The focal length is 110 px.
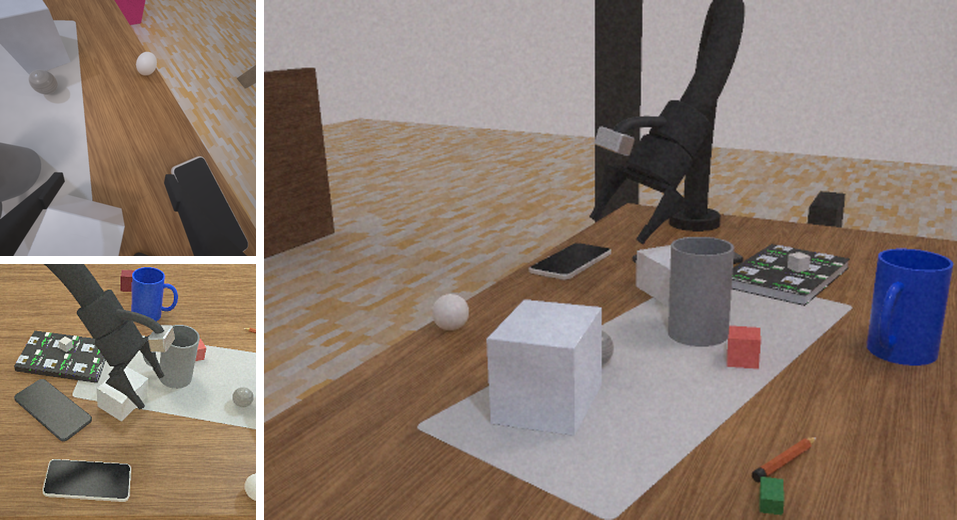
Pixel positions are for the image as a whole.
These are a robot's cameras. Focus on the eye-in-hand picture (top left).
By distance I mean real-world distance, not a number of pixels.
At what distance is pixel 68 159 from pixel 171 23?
1.84m

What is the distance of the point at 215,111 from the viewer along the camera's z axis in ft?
3.30

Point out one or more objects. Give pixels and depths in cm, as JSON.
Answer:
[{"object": "phone", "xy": [209, 198], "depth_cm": 17.9}, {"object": "ball", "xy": [43, 82], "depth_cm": 17.7}, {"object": "box", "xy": [79, 229], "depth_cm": 11.1}]

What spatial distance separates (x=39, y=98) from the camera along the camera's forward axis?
0.669 ft

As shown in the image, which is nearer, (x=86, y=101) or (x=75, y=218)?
(x=75, y=218)

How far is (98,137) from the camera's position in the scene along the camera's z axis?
19.5 centimetres

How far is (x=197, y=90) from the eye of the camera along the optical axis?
1.06m

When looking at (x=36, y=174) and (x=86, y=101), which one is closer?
(x=36, y=174)

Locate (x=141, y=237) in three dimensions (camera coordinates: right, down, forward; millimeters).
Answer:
(19, 156, 159)

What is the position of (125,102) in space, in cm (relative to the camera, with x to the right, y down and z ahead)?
(-0.5, -5.2, 22.4)

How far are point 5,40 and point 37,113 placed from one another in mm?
105

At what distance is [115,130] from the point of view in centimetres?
20.3

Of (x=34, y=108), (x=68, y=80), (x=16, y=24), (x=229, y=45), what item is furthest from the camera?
(x=229, y=45)

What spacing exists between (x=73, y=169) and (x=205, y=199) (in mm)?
214

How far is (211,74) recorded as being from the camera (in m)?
1.15

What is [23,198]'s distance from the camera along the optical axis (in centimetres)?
15.6

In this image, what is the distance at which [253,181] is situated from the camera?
2.776 ft

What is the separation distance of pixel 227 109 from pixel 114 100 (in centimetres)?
124.7
